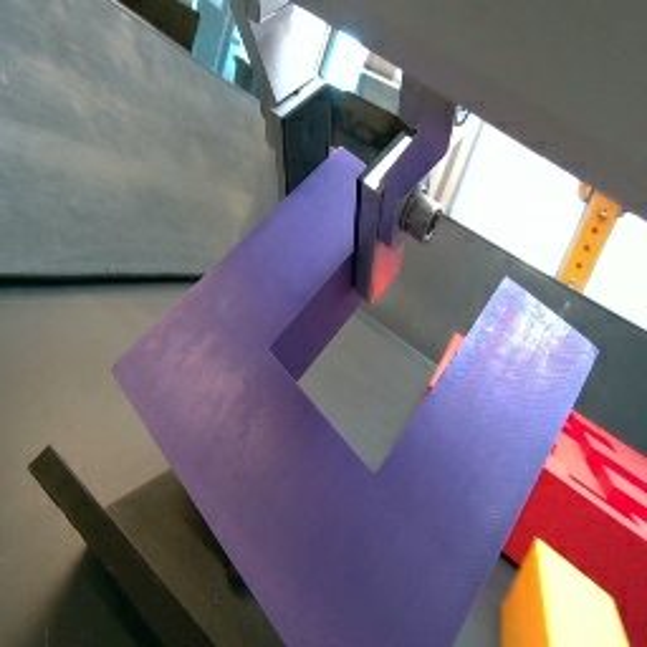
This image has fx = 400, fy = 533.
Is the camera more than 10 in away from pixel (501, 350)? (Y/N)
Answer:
N.
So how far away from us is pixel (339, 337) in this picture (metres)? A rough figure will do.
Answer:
About 0.45 m.
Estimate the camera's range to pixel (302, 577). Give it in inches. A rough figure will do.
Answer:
About 5 in.
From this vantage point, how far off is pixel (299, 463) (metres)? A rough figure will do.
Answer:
About 0.14 m.
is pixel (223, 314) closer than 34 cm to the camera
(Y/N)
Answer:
Y.
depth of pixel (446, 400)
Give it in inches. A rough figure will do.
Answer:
About 6 in.
